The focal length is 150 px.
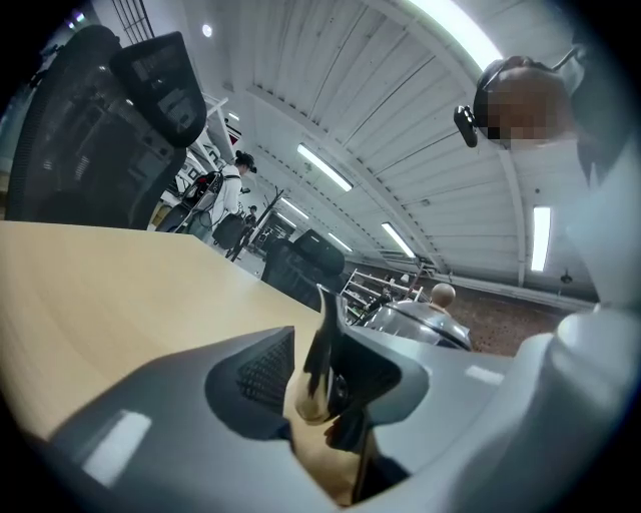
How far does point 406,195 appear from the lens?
5.550ft

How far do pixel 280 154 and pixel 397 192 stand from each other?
208.5 cm

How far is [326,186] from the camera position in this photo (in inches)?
102.90

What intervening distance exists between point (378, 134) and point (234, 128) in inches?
195.32

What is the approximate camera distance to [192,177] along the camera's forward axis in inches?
48.83

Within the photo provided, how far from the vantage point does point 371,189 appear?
5.891ft

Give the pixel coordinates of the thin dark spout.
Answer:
(327, 336)

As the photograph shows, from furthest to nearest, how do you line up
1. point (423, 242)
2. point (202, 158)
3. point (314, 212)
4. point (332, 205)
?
point (314, 212)
point (332, 205)
point (423, 242)
point (202, 158)

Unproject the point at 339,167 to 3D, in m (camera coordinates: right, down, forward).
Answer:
(0.281, -1.256, 1.956)

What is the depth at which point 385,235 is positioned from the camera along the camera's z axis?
2934mm

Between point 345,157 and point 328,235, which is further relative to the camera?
point 328,235

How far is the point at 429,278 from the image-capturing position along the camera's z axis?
8.625 ft

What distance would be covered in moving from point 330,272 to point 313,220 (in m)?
2.99

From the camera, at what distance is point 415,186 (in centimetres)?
147.4

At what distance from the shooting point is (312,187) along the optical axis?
2.88m

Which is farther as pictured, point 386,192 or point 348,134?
point 386,192

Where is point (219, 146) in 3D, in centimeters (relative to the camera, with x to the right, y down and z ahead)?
(-126.8, -140.8, 148.5)

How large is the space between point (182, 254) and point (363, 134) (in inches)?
69.75
